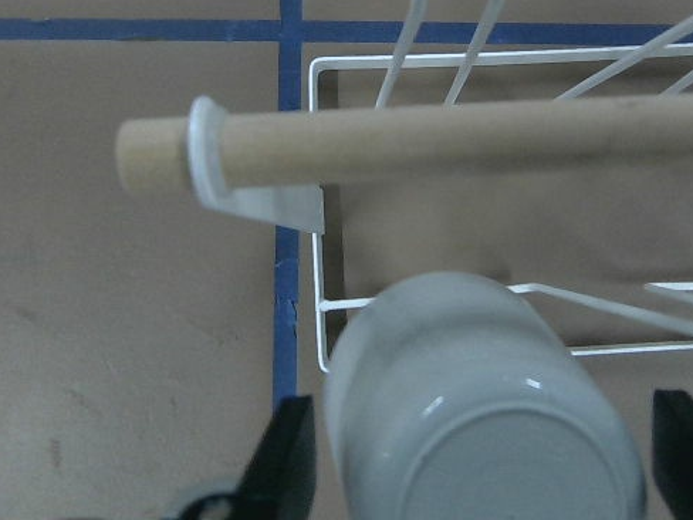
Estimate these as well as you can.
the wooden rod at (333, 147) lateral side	Left.
